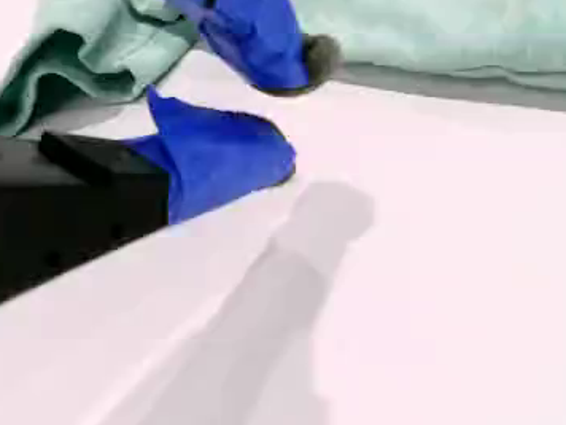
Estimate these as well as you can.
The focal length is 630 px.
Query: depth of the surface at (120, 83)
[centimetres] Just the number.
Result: 19.3
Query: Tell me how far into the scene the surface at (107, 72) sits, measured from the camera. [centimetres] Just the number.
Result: 19.0
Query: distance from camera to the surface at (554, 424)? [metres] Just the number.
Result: 0.113
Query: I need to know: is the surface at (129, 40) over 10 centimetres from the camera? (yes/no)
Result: yes
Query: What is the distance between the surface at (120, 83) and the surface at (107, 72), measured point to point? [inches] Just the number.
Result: 0.2
